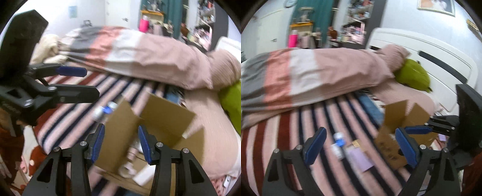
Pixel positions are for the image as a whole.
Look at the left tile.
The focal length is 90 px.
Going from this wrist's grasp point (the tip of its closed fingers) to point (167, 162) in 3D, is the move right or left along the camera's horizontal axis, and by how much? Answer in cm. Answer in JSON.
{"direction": "right", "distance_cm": 3.6}

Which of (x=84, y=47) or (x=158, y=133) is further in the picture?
(x=84, y=47)

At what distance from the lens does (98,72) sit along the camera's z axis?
22.48 inches

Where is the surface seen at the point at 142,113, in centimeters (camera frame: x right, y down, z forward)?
(5.5, 2.6, 22.2)

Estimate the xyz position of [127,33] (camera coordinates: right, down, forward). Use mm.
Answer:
(50, -478, 511)

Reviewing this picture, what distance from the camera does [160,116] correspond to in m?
0.20

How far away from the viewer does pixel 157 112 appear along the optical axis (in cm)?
20.1

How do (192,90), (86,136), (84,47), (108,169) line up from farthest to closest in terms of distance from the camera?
(84,47) → (192,90) → (86,136) → (108,169)

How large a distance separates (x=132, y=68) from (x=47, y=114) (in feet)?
1.60

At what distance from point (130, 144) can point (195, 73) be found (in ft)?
1.34

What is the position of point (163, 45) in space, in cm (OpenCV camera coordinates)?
(24.1, -31.5, 40.1)

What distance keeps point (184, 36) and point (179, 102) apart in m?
2.04

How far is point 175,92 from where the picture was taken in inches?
18.00

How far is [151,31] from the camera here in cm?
180.0

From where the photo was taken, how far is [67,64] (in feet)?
1.92

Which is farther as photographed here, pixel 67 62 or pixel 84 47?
pixel 67 62

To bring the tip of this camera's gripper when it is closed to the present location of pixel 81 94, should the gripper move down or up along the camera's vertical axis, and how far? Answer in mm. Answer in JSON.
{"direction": "up", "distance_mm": 45}

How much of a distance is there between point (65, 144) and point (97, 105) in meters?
0.21

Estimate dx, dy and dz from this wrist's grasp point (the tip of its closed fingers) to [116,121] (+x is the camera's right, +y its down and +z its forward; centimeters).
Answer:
(-0.8, 0.0, 5.1)

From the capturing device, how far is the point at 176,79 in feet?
1.26

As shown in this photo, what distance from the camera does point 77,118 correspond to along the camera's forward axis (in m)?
0.34

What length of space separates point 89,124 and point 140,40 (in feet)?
1.73

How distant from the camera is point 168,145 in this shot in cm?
23.4

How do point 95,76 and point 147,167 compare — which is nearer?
point 147,167

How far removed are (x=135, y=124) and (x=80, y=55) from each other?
58.3 centimetres

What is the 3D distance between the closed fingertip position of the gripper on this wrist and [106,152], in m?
0.07

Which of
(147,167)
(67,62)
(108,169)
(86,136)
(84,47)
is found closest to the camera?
(108,169)
